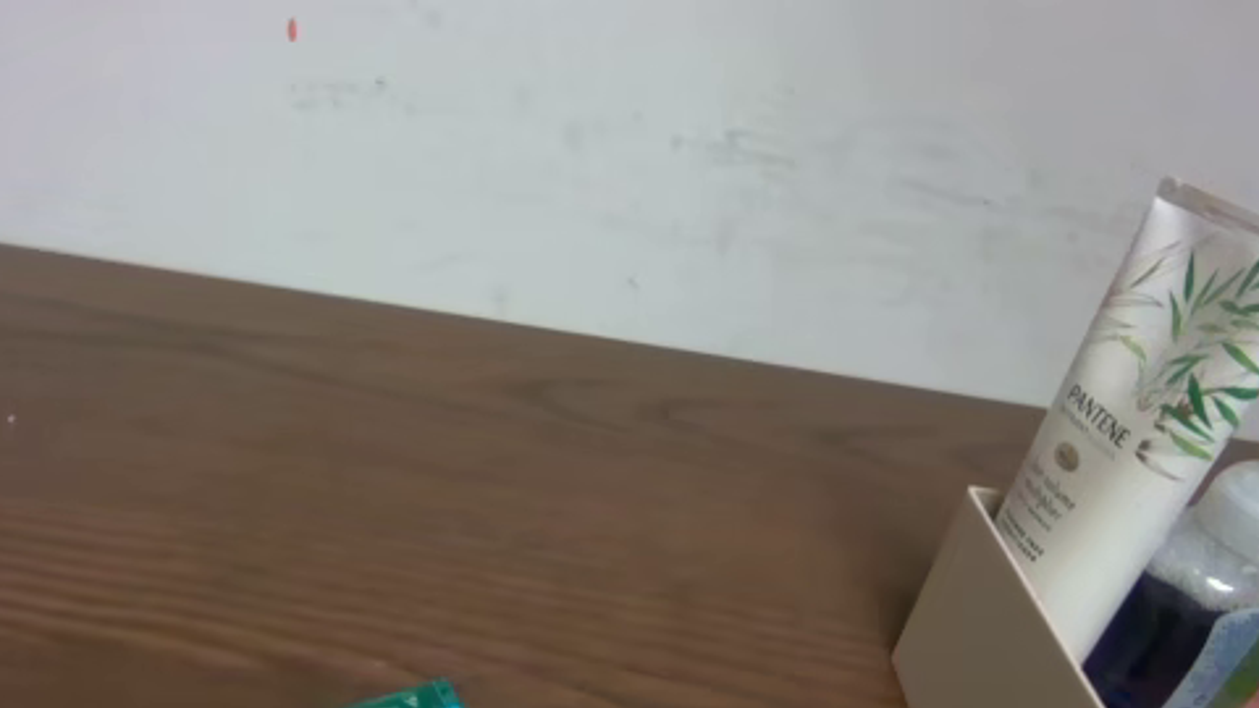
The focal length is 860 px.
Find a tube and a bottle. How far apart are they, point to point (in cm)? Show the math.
Tube: at (1223, 279), depth ≈ 23.5 cm
Bottle: at (1218, 612), depth ≈ 28.0 cm
Difference in the image plane ≈ 10.4 cm
Depth difference = 28.0 - 23.5 = 4.5 cm
Total distance = √(difference in the image plane² + depth difference²) = √(10.4² + 4.5²) = 11.3 cm
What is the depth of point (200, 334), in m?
0.510
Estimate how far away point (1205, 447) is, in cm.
24.5
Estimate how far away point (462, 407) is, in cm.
49.3
